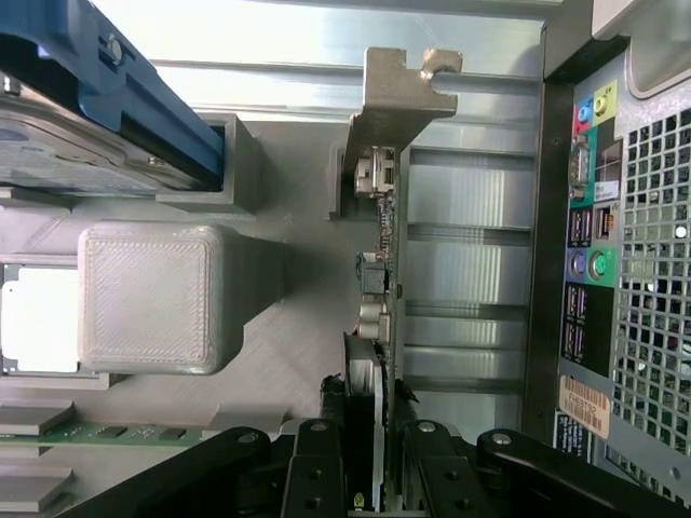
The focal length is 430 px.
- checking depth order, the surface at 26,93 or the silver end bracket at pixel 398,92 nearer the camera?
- the surface at 26,93
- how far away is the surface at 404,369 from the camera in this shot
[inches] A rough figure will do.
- about 9 inches
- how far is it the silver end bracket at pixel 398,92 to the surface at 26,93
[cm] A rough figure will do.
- about 8 centimetres
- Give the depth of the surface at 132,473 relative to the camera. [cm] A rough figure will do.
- about 22 centimetres
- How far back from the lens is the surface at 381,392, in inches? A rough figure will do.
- about 5 inches
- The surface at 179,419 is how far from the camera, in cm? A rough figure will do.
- about 22 centimetres
